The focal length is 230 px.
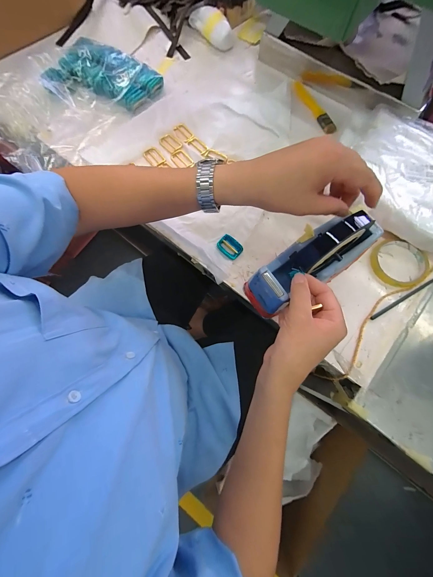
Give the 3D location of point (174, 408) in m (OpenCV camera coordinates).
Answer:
(-0.057, 0.162, 0.315)

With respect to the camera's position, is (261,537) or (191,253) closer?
(261,537)

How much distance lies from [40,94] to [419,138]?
2.396 ft

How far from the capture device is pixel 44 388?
192mm

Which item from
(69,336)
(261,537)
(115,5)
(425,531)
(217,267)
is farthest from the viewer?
(425,531)

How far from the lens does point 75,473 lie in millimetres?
176

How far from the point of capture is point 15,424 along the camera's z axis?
0.163m

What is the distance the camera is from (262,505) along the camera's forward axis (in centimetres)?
27.0

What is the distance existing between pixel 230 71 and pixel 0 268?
61.6cm

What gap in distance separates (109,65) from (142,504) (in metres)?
0.733

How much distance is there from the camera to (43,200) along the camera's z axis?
256 millimetres

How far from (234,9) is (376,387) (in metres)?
0.853

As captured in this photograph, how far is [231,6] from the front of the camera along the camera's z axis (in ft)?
1.758

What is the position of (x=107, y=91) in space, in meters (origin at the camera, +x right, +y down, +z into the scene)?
(-0.229, -0.416, 0.492)

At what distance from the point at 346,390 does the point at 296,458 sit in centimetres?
54.8

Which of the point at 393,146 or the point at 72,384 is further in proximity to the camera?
the point at 393,146

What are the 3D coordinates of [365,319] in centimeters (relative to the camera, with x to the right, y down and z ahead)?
(24.7, 5.2, 38.8)

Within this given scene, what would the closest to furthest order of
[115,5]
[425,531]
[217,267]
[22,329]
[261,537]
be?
[22,329]
[261,537]
[217,267]
[115,5]
[425,531]

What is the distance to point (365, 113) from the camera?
45.2 centimetres

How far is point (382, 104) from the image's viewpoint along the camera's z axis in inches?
17.63

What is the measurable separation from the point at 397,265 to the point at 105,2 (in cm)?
92.4

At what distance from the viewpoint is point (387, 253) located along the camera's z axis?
1.377 feet

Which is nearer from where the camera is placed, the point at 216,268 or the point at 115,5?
the point at 216,268
